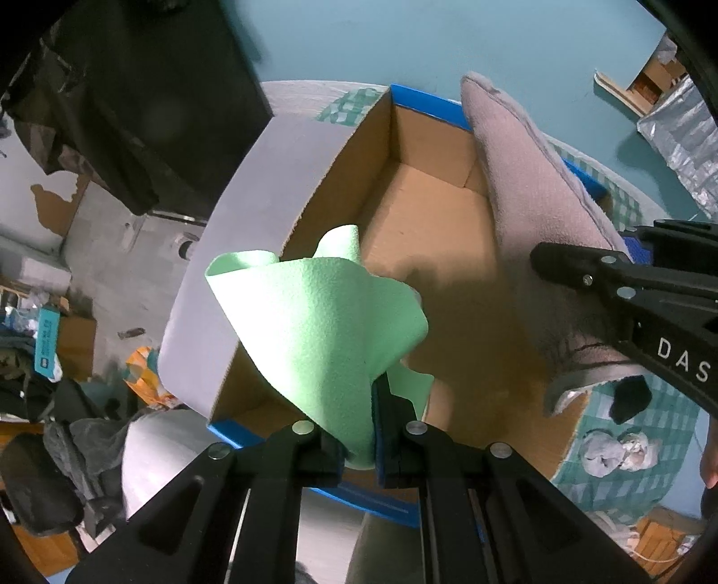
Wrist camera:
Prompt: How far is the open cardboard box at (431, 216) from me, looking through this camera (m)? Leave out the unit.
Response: 0.276

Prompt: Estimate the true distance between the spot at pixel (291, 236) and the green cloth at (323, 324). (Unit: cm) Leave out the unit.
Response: 10.6

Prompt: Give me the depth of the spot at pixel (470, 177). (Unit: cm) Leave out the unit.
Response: 25.7

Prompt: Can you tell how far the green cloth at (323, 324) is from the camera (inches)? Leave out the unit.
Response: 3.0

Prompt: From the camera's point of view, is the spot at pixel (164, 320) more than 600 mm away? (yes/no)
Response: yes

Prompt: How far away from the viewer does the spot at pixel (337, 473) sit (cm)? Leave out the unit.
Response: 6.9

